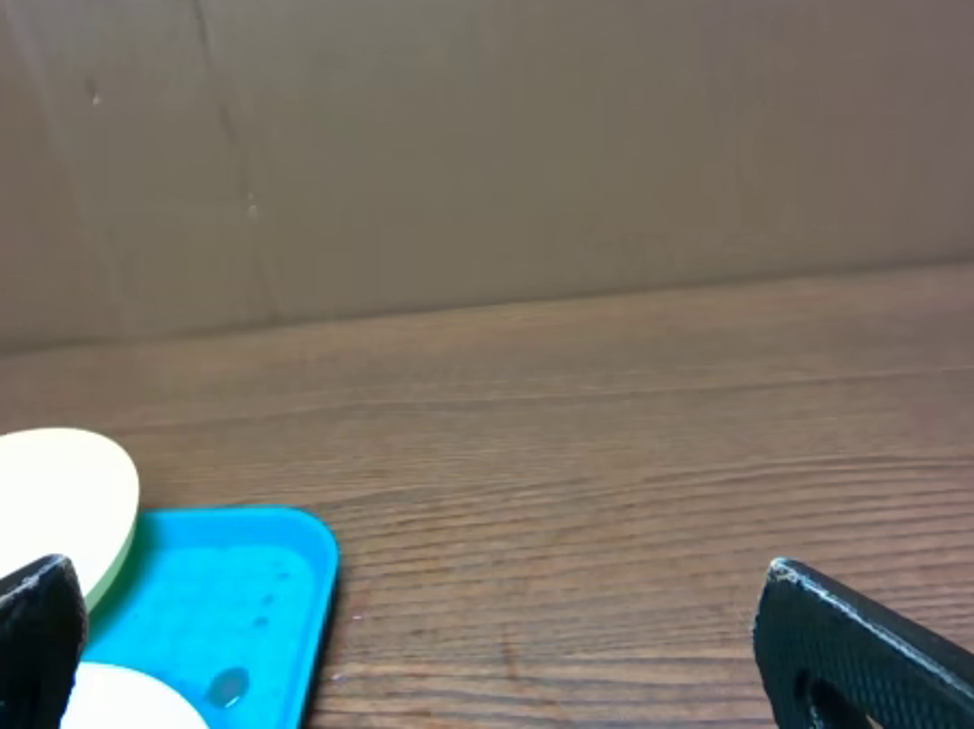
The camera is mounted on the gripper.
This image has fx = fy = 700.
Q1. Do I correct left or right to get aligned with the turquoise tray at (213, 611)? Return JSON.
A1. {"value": "left"}

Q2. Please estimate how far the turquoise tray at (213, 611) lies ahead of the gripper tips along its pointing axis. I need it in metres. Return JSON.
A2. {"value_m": 0.182}

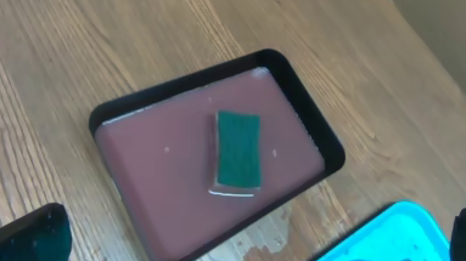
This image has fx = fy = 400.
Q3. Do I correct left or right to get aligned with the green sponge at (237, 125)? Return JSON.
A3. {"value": "left"}

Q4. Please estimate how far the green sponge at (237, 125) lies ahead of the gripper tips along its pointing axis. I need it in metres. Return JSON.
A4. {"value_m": 0.337}

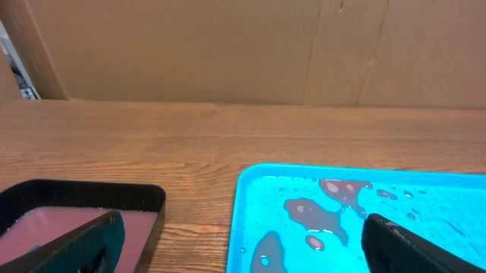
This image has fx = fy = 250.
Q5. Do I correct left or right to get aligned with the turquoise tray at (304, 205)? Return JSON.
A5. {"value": "right"}

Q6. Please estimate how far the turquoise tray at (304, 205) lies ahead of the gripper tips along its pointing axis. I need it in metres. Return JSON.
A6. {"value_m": 0.183}

